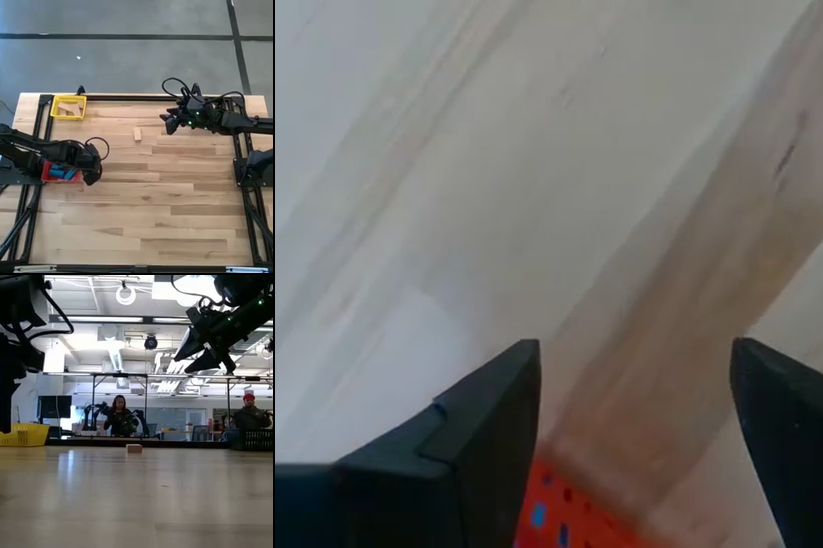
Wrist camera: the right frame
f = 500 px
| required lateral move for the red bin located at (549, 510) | left |
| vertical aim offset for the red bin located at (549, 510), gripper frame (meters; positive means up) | -0.05 |
